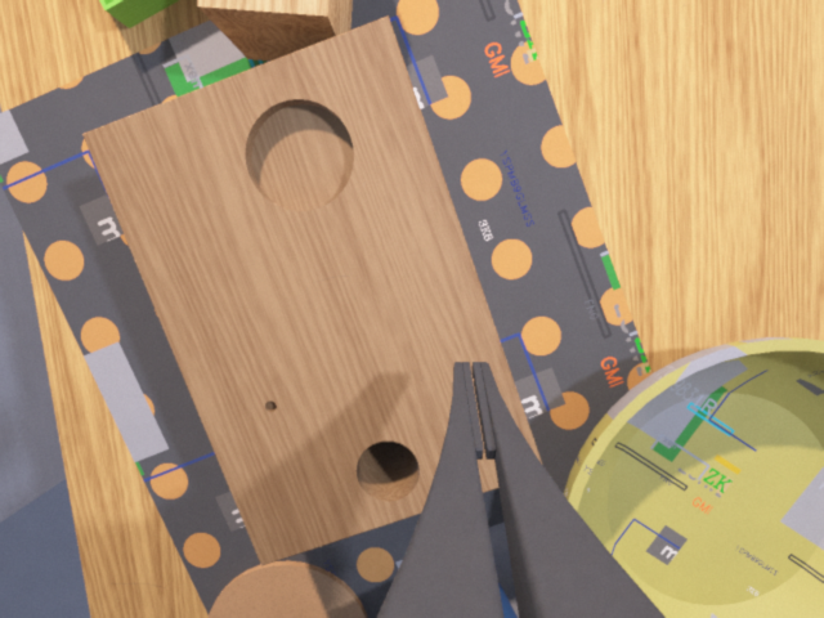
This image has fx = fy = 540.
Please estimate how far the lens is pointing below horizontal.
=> 83 degrees
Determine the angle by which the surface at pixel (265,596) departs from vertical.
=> 90 degrees
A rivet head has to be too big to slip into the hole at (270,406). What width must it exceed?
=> 0.5 cm
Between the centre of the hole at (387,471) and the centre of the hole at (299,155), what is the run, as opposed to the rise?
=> 12.8 cm
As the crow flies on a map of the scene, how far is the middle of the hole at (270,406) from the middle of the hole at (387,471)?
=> 5.4 cm
